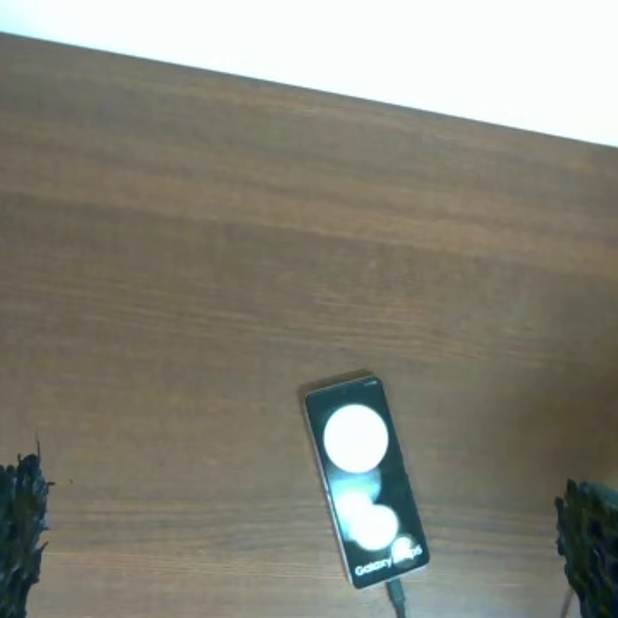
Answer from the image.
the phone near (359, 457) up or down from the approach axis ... Down
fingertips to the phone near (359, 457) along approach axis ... 299 millimeters
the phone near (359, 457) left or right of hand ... Right
